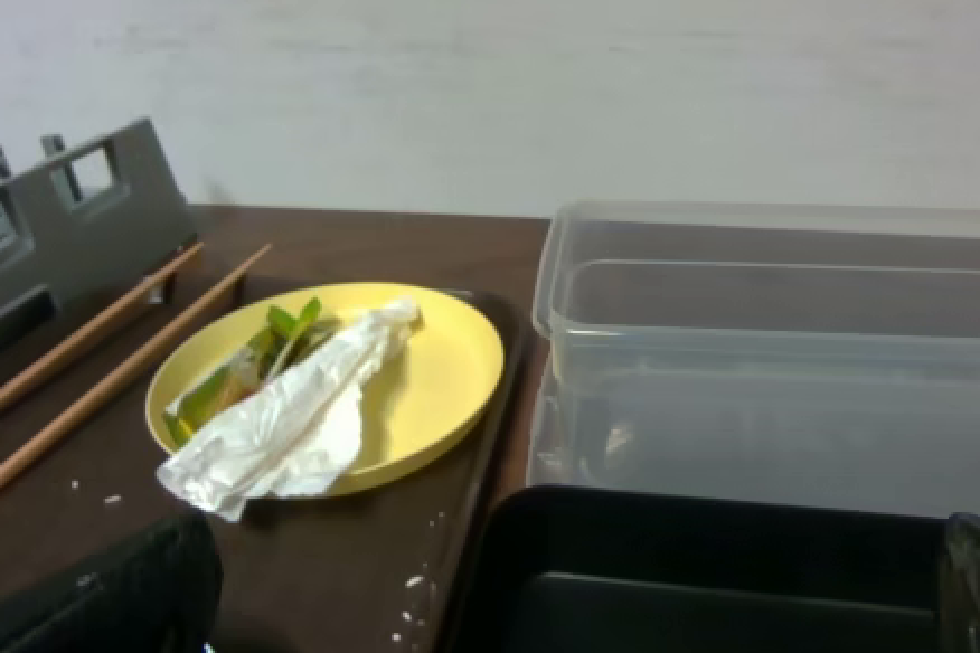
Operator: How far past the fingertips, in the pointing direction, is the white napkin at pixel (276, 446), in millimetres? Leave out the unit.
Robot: 195
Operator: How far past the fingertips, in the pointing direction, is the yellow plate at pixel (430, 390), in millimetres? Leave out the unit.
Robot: 271
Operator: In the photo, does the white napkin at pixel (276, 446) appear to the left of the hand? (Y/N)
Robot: Y
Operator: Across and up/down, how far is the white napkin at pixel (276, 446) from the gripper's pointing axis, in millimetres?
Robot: 130 to the left, then 117 down
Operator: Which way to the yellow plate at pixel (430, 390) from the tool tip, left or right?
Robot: left
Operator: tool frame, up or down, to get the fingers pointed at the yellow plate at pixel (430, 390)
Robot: down
